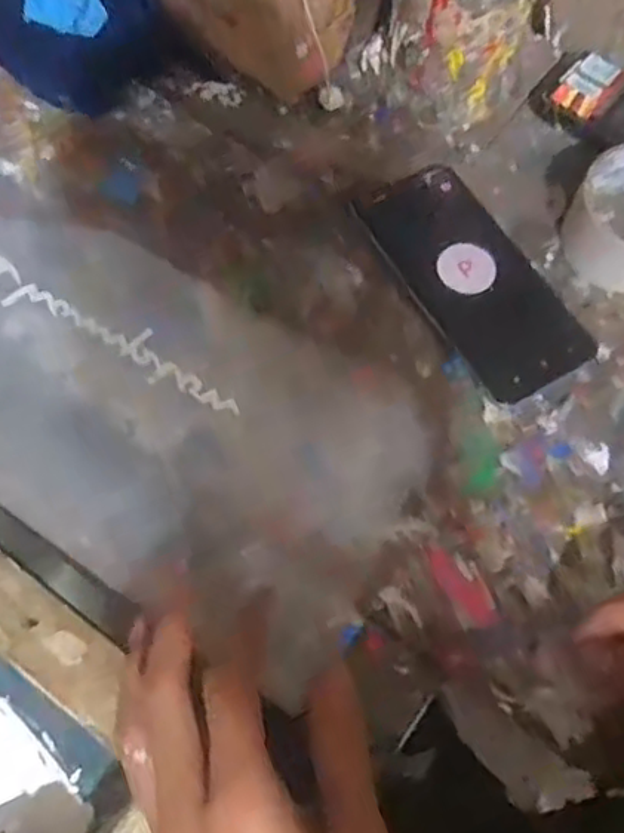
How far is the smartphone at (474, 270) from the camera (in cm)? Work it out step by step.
Opposite edges: (392, 182), (556, 382)
True size parallel to the image plane ≈ 15.7 cm
Size in the image = √((556 − 392)² + (382 − 182)²) = 259 px
Focal length ≈ 830 px
Depth = focal length × true size ÷ size in the image = 830 × 15.7 ÷ 259 = 50.3 cm
